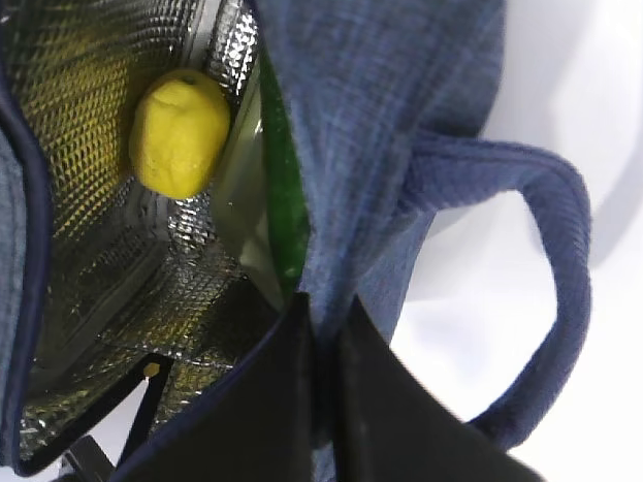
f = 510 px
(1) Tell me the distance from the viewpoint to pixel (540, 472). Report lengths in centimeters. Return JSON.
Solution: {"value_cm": 26.0}
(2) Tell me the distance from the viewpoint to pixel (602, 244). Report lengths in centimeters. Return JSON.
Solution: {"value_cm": 22.2}
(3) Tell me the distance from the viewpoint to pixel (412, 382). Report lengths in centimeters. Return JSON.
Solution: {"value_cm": 8.3}
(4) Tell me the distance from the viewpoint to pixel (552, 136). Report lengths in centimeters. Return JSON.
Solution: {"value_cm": 22.3}
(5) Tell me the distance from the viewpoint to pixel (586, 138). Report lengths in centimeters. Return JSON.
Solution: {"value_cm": 21.7}
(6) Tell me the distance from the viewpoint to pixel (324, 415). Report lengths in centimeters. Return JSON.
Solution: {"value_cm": 10.5}
